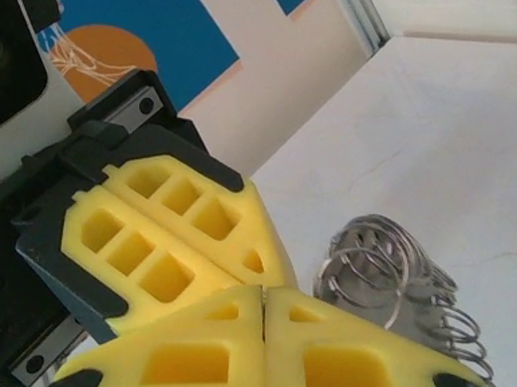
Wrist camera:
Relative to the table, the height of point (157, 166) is 358 mm.
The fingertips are 351 mm off the table.
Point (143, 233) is 354 mm above the table.
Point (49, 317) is 333 mm above the table.
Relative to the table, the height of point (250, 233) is 341 mm.
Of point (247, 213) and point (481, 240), point (247, 213) is higher.
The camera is 419 mm above the table.
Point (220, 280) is 342 mm above the table.
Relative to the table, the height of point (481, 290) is 0 mm.
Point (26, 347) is 331 mm above the table.
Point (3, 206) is 373 mm above the table.
